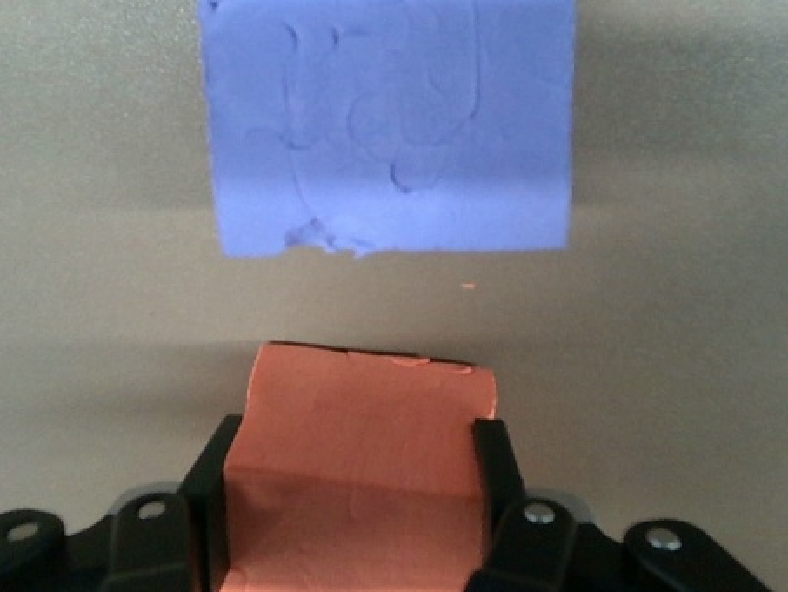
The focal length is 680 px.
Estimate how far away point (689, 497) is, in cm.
20.1
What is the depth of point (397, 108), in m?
0.111
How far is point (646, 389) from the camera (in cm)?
19.1
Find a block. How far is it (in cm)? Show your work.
Pixel: (390, 32)
Edges: (206, 78), (573, 67)
Span in the image = √((573 - 206)² + (78 - 67)²) = 367 px
Physical span ≈ 6.0 cm
Distance from the camera = focal length · physical span / span in the image = 680 · 6.0 / 367 = 11.1 cm
